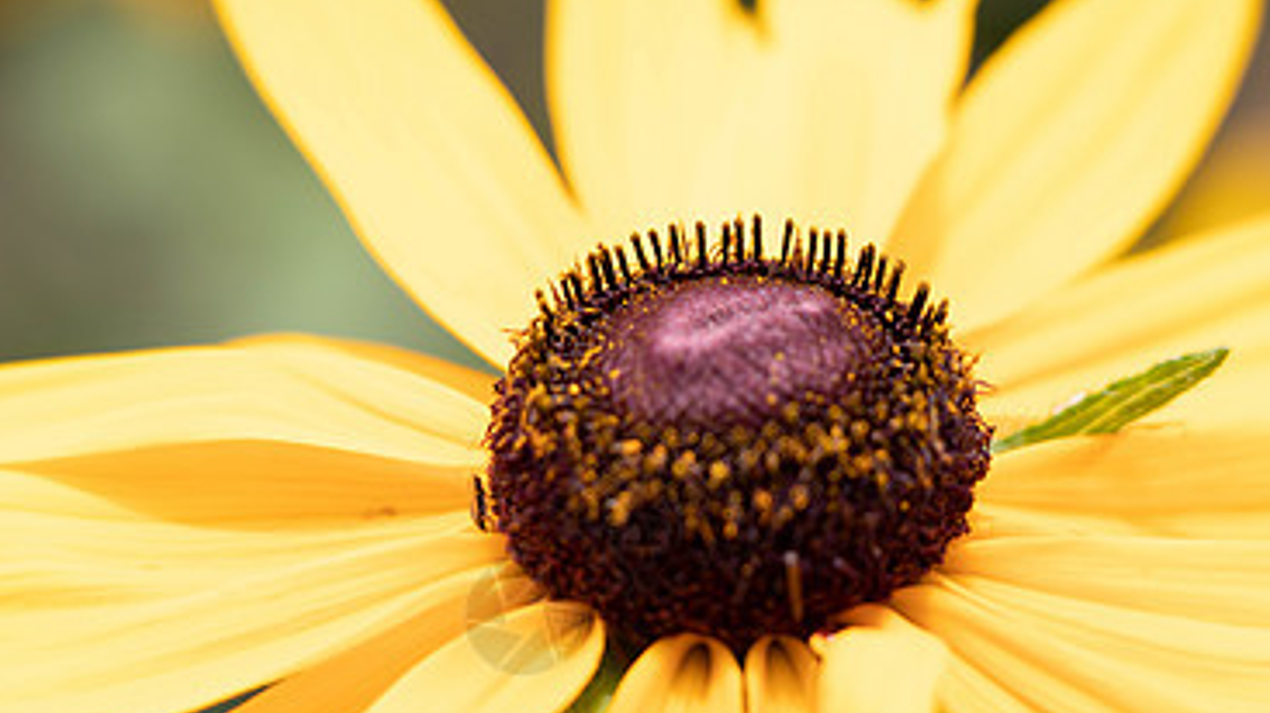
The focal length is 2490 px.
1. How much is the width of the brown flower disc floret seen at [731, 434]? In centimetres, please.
Just about 1.6 centimetres.
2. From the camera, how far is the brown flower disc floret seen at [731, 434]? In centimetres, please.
8.2 centimetres from the camera.
